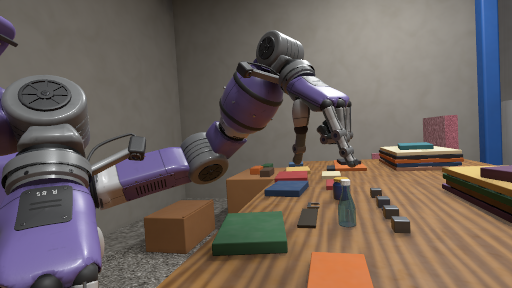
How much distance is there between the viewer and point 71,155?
24.6 cm

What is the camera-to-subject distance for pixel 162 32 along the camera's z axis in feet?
15.388

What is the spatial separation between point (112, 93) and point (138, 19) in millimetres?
1330

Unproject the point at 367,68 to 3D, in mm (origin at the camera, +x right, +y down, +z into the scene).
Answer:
(1722, -1166, 4277)

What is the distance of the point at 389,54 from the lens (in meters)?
4.190

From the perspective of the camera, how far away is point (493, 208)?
0.926 meters

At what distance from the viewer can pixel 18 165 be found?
22.4 cm

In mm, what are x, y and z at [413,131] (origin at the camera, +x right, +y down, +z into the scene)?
(2365, -188, 4158)

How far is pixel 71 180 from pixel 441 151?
2146 mm

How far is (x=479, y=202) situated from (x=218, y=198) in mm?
4265

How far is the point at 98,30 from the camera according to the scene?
3353mm

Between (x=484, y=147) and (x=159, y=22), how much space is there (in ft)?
16.602

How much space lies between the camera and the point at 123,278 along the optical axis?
7.335ft

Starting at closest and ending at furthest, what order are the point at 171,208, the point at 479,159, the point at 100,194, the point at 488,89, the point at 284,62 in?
the point at 284,62 → the point at 100,194 → the point at 171,208 → the point at 488,89 → the point at 479,159

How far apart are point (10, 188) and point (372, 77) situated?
15.182ft

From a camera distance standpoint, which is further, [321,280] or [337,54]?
[337,54]

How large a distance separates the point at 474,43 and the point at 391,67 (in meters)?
1.104

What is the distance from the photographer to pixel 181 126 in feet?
16.800

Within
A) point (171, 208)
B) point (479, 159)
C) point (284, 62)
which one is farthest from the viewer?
point (479, 159)

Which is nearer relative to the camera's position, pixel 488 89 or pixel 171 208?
pixel 171 208

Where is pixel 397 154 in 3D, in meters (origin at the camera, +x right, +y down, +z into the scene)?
(0.986, 0.073, 1.930)

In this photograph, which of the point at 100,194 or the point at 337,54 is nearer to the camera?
the point at 100,194

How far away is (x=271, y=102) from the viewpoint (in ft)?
1.717
